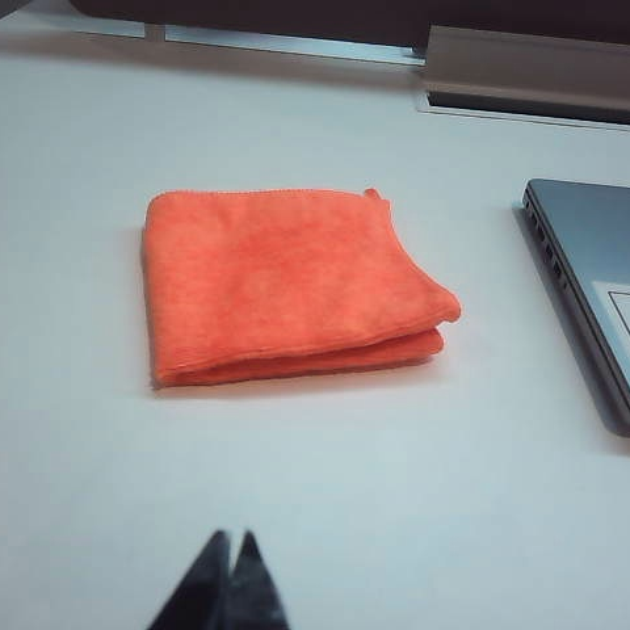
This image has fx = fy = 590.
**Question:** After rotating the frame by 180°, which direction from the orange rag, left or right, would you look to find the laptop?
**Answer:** Left

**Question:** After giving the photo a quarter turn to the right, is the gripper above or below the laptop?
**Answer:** Above

